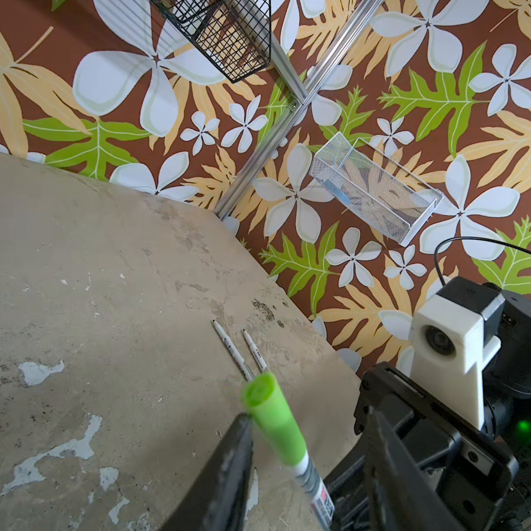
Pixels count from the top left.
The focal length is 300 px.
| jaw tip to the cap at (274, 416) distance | 1.2 centimeters |
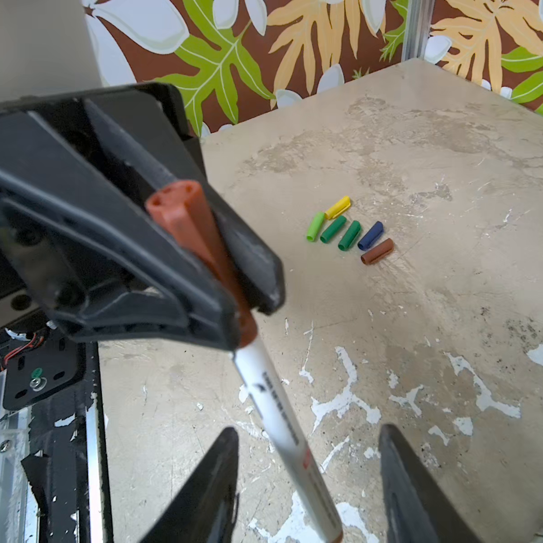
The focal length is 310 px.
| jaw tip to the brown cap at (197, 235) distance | 6.7 centimeters |
